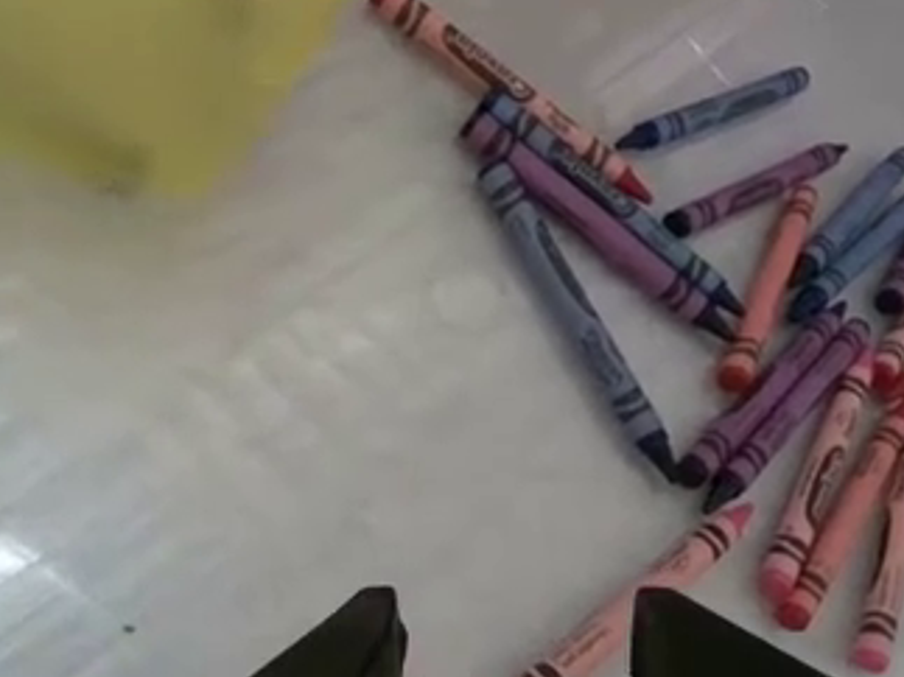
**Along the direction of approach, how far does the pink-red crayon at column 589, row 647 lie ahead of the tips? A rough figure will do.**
Close to 0.08 m.

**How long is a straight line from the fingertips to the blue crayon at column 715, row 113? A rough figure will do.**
My estimate: 0.23 m.

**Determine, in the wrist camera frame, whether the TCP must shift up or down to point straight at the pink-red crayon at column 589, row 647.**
It has to go down to point at the pink-red crayon at column 589, row 647.

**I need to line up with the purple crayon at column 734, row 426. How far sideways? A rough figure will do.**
From here, 0.07 m to the right.

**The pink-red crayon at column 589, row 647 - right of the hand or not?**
yes

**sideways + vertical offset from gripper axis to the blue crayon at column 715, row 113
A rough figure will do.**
The alignment correction needed for the blue crayon at column 715, row 113 in the gripper frame is 0.08 m to the right and 0.07 m up.

